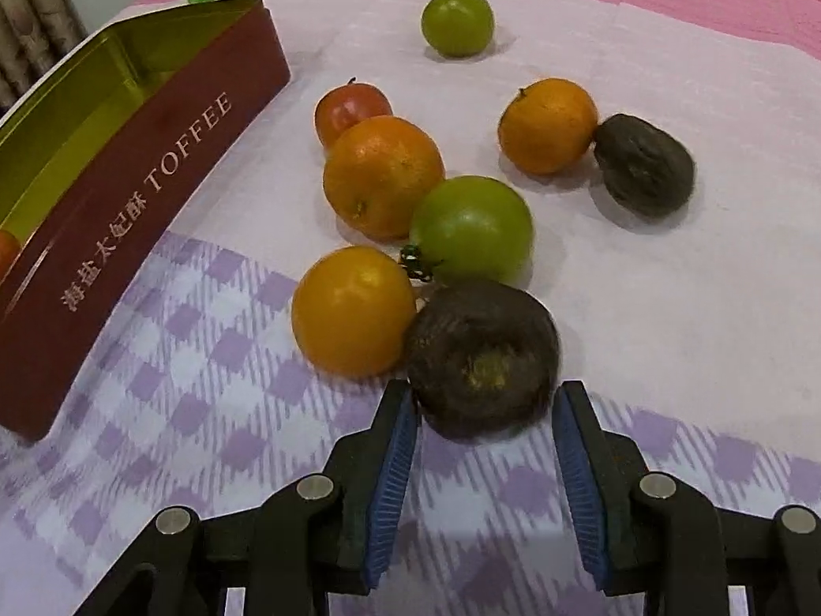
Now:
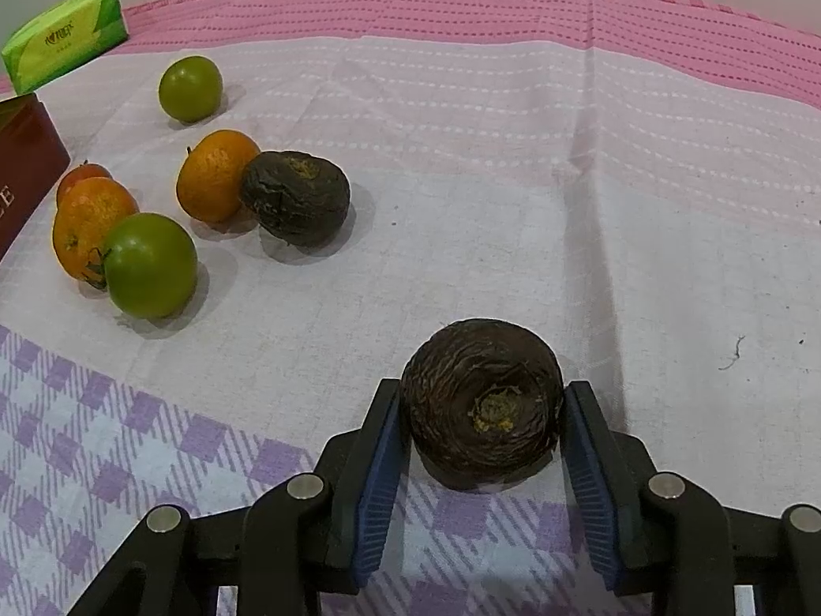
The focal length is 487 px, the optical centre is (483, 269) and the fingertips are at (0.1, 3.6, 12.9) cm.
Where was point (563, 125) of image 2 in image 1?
out of view
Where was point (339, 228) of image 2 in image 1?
[684, 204]
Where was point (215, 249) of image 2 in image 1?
[543, 202]
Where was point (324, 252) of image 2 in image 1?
[665, 224]
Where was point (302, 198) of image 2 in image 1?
[672, 172]
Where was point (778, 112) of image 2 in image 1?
out of view
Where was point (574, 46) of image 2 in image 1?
[817, 57]
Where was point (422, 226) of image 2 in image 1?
[748, 215]
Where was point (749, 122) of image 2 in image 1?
out of view
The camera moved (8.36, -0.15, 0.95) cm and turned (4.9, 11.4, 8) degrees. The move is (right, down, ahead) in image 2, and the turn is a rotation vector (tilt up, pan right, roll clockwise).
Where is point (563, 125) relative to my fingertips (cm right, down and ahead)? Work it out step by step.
Same point in image 1: out of view, so can't triangulate
Depth ≈ 20.5 cm
Right of the camera ≈ 3.5 cm
Down from the camera ≈ -6.3 cm
From the fingertips = (right, down, depth) - fingertips = (3.5, -6.3, 20.5) - (0.1, 3.6, 12.9) = (3.4, -9.9, 7.6) cm
If I closed now, would that point be between the fingertips? no
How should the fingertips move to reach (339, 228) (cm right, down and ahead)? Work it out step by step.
Same point in image 1: (684, 204)
Lens distortion: small
With the camera's turn undone = (684, 204) rotated by (-4.9, -11.4, -8) degrees = (570, 229)
Disparity in x = 570 - 339 = 231 px
Pixels from centre = 570 - 483 = 87 px
Depth = (focal length × move right - pixels from centre × move ahead) / disparity = (487 × 8.36 - 87 × 0.95) / 231 = (4071.32 - 82.65) / 231 = 3988.67 / 231 = 17.3 cm
Right of the camera ≈ -5.3 cm
Down from the camera ≈ -1.5 cm
From the fingertips = (right, down, depth) - fingertips = (-5.3, -1.5, 17.3) - (0.1, 3.6, 12.9) = (-5.4, -5.1, 4.4) cm
If I closed now, would that point be between the fingertips? no
